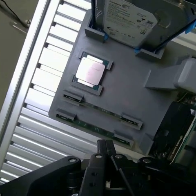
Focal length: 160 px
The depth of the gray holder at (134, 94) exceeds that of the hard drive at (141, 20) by 11 centimeters.
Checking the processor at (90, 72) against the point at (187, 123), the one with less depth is the point at (187, 123).
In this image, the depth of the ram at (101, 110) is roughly 28 centimeters.
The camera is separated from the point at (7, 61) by 117 centimeters.
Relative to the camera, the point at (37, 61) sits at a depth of 29 centimeters.
